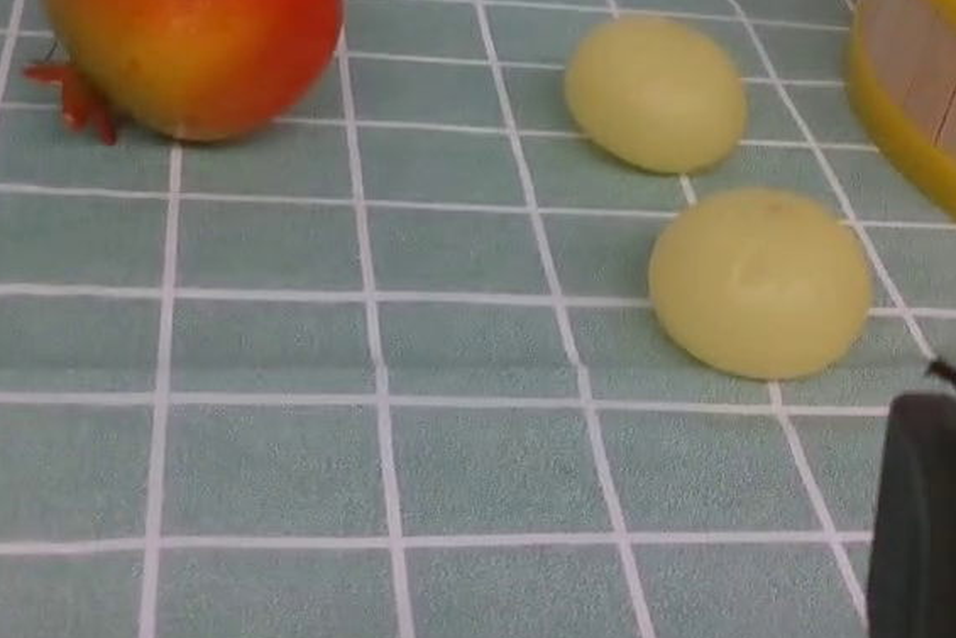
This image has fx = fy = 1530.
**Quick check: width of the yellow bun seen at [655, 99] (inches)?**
2.2 in

